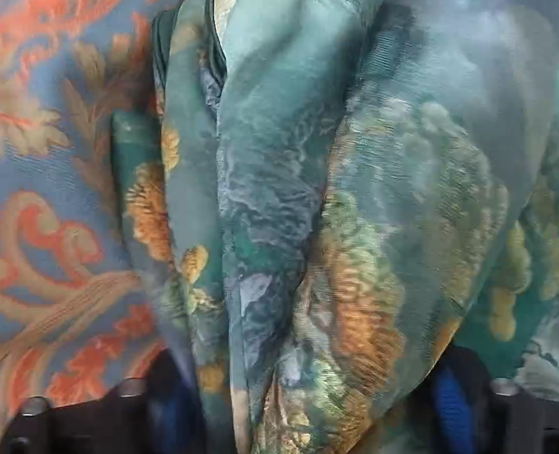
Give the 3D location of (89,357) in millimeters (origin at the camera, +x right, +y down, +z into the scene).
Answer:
(-51, 34, 81)

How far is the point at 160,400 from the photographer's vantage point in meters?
0.068

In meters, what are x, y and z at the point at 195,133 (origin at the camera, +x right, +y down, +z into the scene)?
(-0.019, -0.021, 0.078)

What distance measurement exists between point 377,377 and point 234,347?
0.095 feet

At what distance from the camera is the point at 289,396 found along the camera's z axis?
0.066m

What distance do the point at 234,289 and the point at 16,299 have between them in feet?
0.198

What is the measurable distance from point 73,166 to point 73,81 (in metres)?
0.026

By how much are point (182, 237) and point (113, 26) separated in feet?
0.252

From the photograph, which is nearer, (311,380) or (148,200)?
(311,380)

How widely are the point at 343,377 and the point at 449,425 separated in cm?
2.8

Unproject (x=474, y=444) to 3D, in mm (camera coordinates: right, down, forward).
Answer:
(37, 44, 54)

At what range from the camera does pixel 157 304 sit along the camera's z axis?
0.088 metres

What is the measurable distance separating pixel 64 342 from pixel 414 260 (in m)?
0.086

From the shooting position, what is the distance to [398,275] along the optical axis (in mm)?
65

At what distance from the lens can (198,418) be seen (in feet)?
0.250

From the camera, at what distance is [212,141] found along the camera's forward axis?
0.257ft

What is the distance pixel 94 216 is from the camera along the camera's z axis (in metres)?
0.086

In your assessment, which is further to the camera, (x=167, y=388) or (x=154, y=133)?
(x=154, y=133)

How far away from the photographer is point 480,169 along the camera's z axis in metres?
0.065

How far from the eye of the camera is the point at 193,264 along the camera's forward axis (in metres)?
0.076
